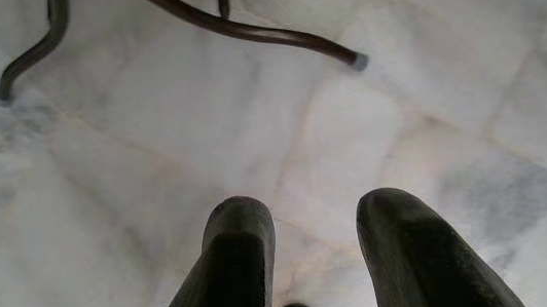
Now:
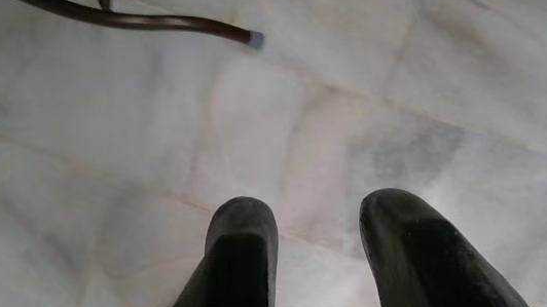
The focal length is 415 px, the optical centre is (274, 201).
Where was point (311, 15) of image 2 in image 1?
[418, 43]
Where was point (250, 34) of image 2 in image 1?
[354, 55]
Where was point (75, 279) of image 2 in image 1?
[149, 275]
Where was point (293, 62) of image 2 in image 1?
[394, 87]
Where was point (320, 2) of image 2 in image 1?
[429, 31]
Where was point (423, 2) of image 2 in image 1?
[538, 42]
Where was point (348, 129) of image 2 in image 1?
[443, 163]
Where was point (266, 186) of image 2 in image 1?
[352, 209]
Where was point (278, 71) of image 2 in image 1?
[377, 95]
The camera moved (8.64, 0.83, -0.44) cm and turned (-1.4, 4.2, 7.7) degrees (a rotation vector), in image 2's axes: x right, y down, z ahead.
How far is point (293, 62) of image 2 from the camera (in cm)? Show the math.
Same point in image 1: (394, 87)
Lens distortion: small
Corrected for the turn = (394, 87) rotated by (1.4, -4.2, -7.7) degrees = (346, 65)
Parallax in x = 346 - 293 = 53 px
Pixels from centre = 346 - 274 = 72 px
Depth = (focal length × move right - pixels from centre × move ahead) / parallax = (415 × 8.64 - 72 × (-0.44)) / 53 = (3585.6 - (-31.68)) / 53 = 3617.28 / 53 = 68.3 cm
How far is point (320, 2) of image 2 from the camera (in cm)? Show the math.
Same point in image 1: (429, 31)
Lens distortion: small
Corrected for the turn = (429, 31) rotated by (1.4, -4.2, -7.7) degrees = (372, 6)
Parallax in x = 372 - 320 = 52 px
Pixels from centre = 372 - 274 = 98 px
Depth = (focal length × move right - pixels from centre × move ahead) / parallax = (415 × 8.64 - 98 × (-0.44)) / 52 = (3585.6 - (-43.12)) / 52 = 3628.72 / 52 = 69.8 cm
